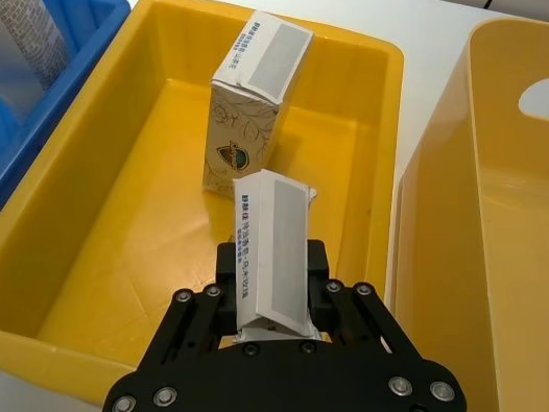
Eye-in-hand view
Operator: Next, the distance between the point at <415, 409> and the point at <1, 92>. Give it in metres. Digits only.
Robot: 0.273
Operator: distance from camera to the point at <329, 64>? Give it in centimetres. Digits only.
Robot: 28.2
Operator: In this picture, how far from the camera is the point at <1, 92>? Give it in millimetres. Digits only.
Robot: 242
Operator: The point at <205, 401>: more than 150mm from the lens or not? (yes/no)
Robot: no
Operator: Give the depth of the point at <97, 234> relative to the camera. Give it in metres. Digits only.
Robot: 0.252
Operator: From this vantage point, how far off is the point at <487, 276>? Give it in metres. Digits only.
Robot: 0.138
